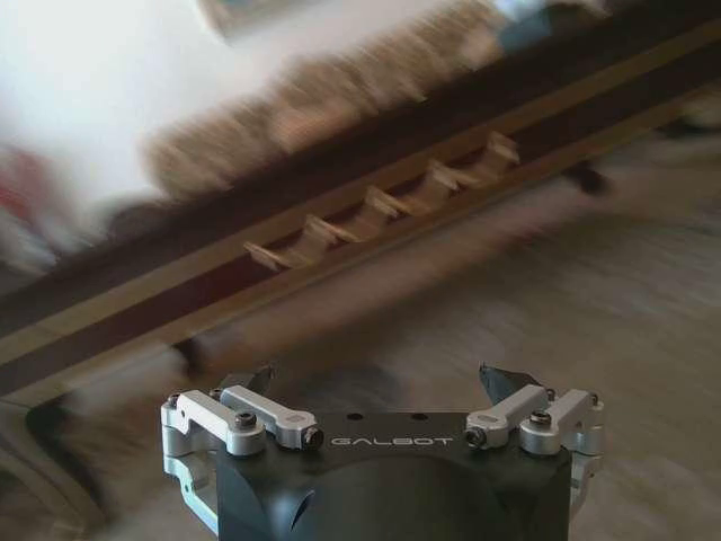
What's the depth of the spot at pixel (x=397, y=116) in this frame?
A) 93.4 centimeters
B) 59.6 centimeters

B

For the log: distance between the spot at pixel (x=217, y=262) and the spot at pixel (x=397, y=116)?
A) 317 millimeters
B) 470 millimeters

A

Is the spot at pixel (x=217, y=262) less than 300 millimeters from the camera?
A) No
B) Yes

A

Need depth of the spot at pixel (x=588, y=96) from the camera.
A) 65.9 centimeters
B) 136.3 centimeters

A

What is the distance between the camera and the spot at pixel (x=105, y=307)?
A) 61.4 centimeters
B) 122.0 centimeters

A

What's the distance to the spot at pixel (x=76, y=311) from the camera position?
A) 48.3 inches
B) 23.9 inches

B

